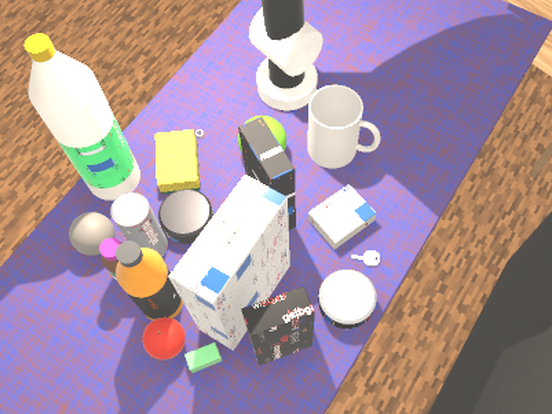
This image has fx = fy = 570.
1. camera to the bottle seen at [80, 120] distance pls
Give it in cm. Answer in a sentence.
The distance from the camera to the bottle seen at [80, 120] is 77.4 cm.
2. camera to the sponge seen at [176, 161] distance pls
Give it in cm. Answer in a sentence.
The distance from the camera to the sponge seen at [176, 161] is 94.8 cm.
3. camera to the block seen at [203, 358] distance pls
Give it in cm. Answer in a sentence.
The distance from the camera to the block seen at [203, 358] is 80.6 cm.
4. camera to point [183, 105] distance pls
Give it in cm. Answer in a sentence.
The distance from the camera to point [183, 105] is 104.4 cm.
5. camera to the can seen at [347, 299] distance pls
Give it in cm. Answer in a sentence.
The distance from the camera to the can seen at [347, 299] is 82.7 cm.
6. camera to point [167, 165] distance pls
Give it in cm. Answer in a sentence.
The distance from the camera to point [167, 165] is 94.5 cm.
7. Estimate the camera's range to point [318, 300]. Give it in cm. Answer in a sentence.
In camera coordinates, point [318, 300] has a depth of 84.7 cm.
